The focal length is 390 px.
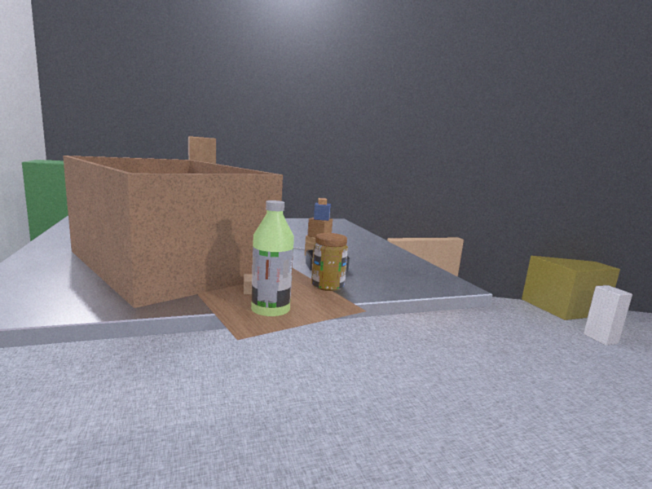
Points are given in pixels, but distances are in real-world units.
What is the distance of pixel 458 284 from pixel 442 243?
78.06 inches

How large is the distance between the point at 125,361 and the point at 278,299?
1.642 meters

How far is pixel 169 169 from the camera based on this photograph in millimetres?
1027

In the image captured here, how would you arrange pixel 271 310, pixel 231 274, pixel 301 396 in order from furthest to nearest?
1. pixel 301 396
2. pixel 231 274
3. pixel 271 310

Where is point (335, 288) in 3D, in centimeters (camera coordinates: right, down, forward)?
(1.9, 9.0, 78.6)

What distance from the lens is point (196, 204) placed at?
0.683 metres

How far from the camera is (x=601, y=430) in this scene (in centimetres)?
168.8

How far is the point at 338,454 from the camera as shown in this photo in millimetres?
1446

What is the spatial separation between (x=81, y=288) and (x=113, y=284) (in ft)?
0.195

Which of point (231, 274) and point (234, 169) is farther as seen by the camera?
point (234, 169)

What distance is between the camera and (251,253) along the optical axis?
0.790 metres

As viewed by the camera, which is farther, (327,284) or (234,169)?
(234,169)

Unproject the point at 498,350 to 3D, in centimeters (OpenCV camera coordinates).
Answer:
(102.8, 63.4, 232.5)

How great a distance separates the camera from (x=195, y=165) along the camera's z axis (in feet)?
3.418

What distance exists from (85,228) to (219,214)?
1.011 ft

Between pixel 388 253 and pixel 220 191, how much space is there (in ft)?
1.874

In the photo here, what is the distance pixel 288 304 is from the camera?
67.5cm

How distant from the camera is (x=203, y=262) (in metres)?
0.717

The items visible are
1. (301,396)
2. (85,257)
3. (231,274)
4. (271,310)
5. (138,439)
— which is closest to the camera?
(271,310)

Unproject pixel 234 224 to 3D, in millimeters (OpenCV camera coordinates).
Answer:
(-175, -38, 746)

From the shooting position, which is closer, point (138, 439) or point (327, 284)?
point (327, 284)

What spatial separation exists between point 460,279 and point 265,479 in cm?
96.0

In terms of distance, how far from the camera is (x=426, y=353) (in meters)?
2.232
